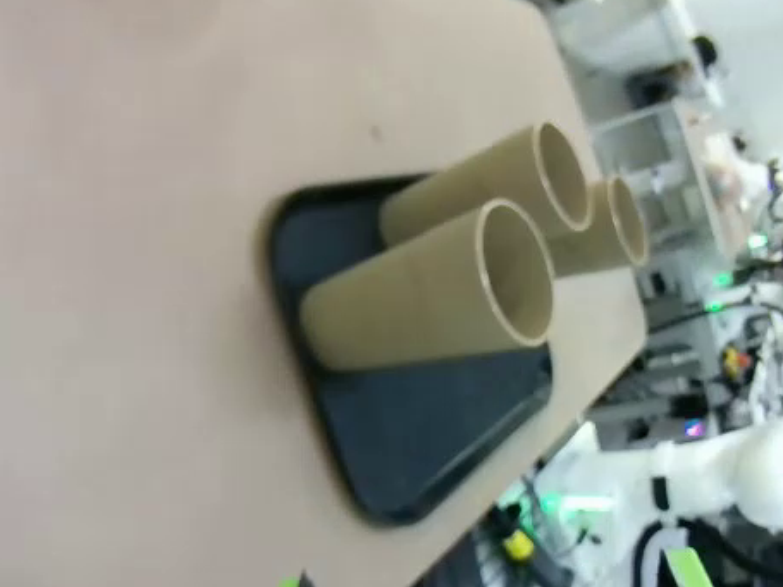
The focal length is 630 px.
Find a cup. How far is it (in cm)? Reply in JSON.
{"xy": [465, 288], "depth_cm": 32.7}
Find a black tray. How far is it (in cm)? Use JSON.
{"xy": [408, 429], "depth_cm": 49.0}
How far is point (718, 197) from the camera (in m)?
1.81
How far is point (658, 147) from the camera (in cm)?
315.0
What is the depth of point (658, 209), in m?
2.84
